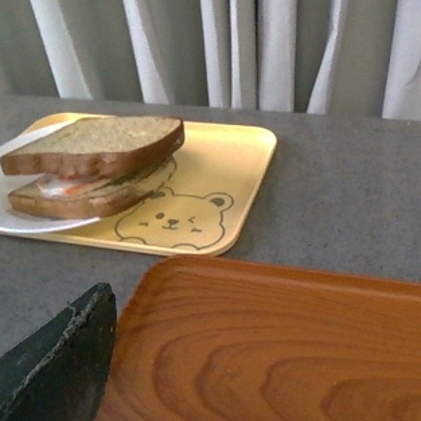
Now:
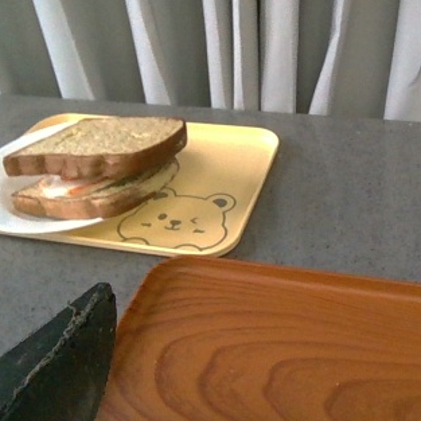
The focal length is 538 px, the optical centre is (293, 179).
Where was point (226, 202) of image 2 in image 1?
[224, 201]
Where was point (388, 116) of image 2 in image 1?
[386, 115]
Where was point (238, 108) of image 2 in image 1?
[236, 107]
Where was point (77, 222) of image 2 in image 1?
[74, 222]
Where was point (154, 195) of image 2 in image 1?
[151, 194]
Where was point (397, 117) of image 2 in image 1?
[395, 116]
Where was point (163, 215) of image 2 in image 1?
[161, 215]
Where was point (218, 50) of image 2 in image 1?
[216, 49]
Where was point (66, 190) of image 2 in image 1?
[63, 189]
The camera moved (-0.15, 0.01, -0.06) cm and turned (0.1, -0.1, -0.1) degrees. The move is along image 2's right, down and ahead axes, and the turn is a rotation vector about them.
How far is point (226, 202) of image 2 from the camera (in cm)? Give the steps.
In image 1: (224, 201)
Lens distortion: small
Corrected for the turn = (224, 201) rotated by (-0.1, 0.1, 0.1) degrees = (225, 202)
Parallax in x = 225 - 226 = -1 px, too small to triangulate
Depth: about 53.6 cm
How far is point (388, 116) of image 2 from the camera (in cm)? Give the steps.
In image 1: (386, 115)
Lens distortion: small
Corrected for the turn = (386, 115) rotated by (-0.1, 0.1, 0.1) degrees = (387, 116)
Parallax in x = 387 - 388 = -1 px, too small to triangulate
Depth: about 67.8 cm
